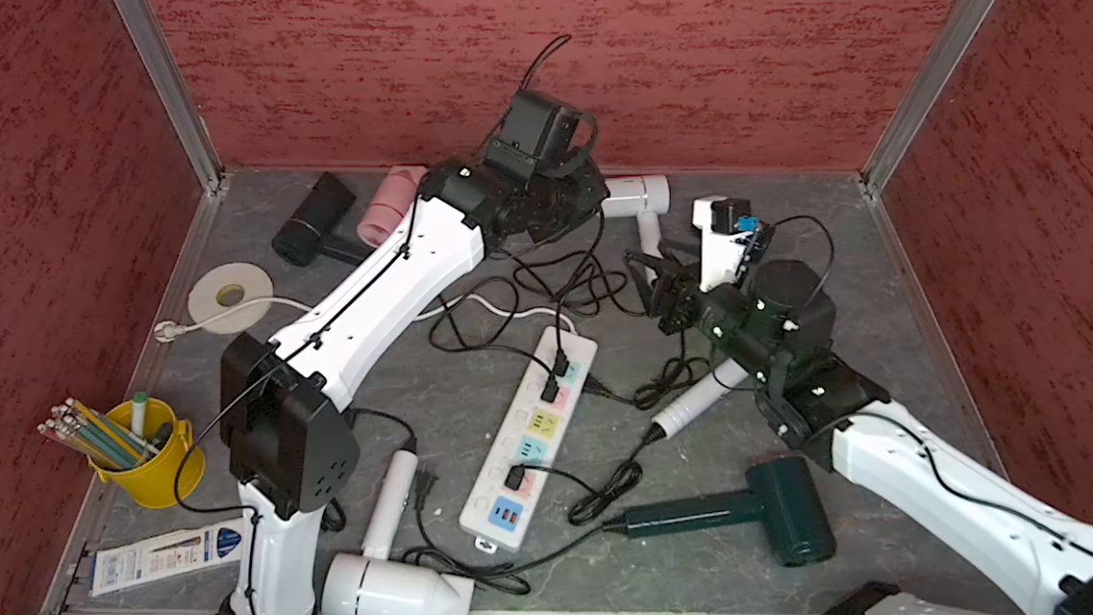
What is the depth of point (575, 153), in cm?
73.1
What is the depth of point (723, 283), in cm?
69.5
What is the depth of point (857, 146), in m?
1.224
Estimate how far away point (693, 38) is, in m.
1.048
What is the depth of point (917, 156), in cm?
116.5
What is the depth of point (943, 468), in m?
0.511
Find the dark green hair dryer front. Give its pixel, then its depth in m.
(781, 489), 0.835 m
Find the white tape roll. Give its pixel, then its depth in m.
(219, 286), 1.072 m
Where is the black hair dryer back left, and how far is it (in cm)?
(302, 236), 107.4 cm
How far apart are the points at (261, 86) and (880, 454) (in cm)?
99.6
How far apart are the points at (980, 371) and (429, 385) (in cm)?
79.4
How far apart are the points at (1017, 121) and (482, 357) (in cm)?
79.0
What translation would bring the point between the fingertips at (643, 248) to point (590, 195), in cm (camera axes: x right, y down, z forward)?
-6.6, -5.6, -5.8
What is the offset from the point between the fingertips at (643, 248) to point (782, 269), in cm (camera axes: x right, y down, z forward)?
9.2, 1.6, -16.8
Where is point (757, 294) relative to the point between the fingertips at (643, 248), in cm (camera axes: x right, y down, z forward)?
6.5, 3.6, -18.3
